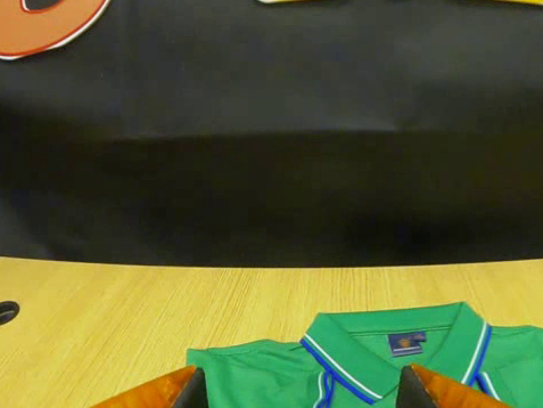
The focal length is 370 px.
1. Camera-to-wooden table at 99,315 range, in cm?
36.2 cm
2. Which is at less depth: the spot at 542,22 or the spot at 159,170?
the spot at 542,22
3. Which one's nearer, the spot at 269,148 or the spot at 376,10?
the spot at 376,10
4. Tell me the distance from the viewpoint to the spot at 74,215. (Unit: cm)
43.4 cm
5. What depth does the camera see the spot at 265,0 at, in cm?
28.8 cm
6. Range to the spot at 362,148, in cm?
34.2 cm
